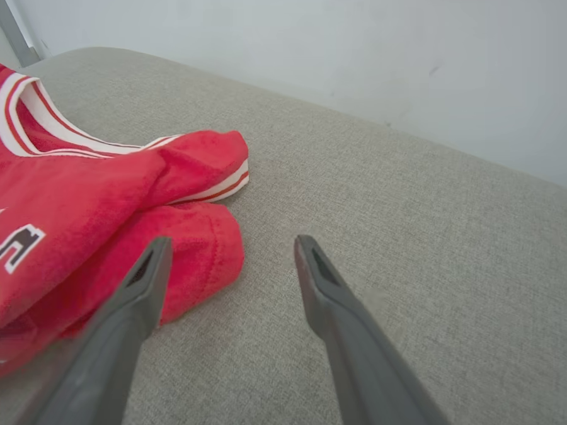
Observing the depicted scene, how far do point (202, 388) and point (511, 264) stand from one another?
0.18m

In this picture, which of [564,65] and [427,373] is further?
[564,65]

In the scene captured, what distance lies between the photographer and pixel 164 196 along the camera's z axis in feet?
0.51

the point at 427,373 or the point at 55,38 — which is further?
the point at 55,38

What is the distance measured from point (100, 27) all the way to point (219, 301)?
2.512ft

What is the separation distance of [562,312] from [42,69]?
1.782 ft

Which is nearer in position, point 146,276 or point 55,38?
point 146,276

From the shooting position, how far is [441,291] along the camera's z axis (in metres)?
0.17

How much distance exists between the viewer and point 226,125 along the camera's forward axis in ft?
0.86

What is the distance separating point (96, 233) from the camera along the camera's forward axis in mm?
121

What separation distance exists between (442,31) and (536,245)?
27.1cm

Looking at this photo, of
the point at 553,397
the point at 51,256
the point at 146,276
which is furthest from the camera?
the point at 553,397

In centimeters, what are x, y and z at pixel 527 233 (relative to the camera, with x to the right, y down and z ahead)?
(15.1, 1.3, 21.0)

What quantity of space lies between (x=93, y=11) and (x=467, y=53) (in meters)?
0.71

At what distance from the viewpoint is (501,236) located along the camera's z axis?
0.20 metres

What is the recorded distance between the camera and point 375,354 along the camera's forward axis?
0.07m

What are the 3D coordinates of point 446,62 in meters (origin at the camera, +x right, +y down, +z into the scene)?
(0.187, -0.173, 0.377)

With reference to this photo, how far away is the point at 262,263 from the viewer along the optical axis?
17.2cm

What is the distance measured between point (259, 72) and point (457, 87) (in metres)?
0.28

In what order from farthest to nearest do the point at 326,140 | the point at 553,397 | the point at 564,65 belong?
1. the point at 564,65
2. the point at 326,140
3. the point at 553,397

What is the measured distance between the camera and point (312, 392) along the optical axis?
13.4cm

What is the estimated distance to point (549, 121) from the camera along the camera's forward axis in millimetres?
365

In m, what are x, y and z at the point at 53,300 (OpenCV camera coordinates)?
(-0.098, 0.038, 0.119)
